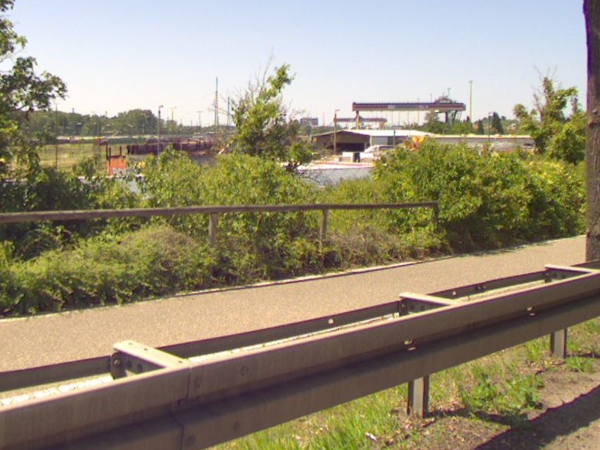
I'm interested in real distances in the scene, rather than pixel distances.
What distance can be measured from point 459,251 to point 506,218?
2065mm

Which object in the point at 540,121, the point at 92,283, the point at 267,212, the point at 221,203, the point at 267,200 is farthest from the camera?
the point at 540,121

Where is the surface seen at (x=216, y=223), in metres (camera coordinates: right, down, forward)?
(-0.92, -0.01, 8.34)

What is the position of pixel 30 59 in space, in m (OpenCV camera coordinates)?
(-3.27, -1.93, 8.74)

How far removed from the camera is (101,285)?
6.99 meters

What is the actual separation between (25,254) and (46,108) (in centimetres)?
179

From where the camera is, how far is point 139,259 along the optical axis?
754 cm

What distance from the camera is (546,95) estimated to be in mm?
26553

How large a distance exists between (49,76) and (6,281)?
335 centimetres

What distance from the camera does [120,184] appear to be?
991 cm

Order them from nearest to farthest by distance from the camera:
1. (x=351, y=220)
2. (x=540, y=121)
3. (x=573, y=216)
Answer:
(x=351, y=220), (x=573, y=216), (x=540, y=121)

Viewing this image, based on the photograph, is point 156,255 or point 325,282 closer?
point 156,255

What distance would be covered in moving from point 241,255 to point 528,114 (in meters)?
20.6

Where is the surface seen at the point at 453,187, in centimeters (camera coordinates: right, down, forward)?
(240, -60, 1281)

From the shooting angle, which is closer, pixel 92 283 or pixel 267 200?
pixel 92 283

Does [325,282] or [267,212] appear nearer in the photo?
[325,282]

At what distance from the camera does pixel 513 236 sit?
14.3m

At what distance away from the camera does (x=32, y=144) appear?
963 cm

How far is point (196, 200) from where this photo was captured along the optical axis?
28.6ft

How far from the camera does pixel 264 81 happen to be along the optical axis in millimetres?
19026

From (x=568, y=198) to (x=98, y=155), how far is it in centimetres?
1092

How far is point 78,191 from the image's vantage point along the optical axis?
8658 millimetres

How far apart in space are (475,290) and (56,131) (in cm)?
590
